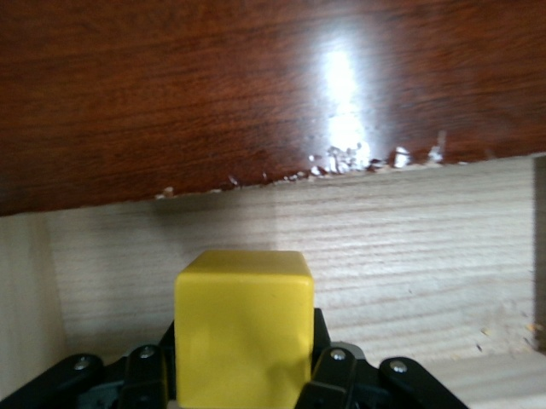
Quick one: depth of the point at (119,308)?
0.194 metres

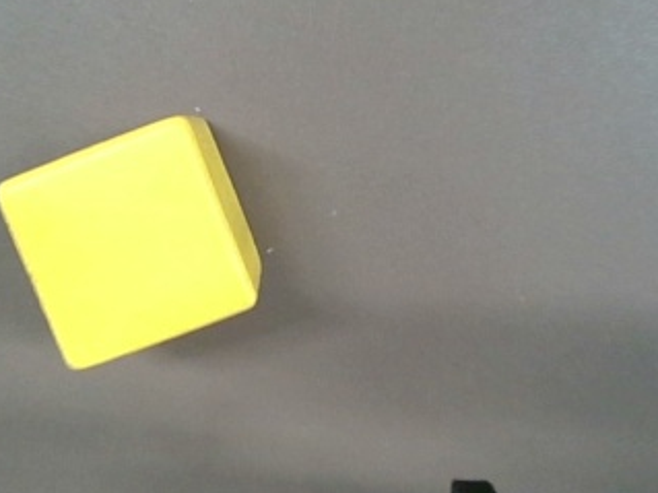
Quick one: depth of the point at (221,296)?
0.193 metres

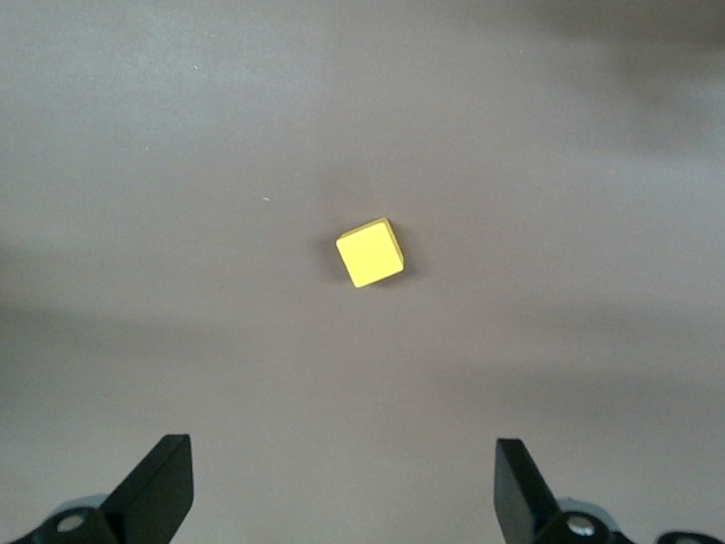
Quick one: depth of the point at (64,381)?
0.597 metres

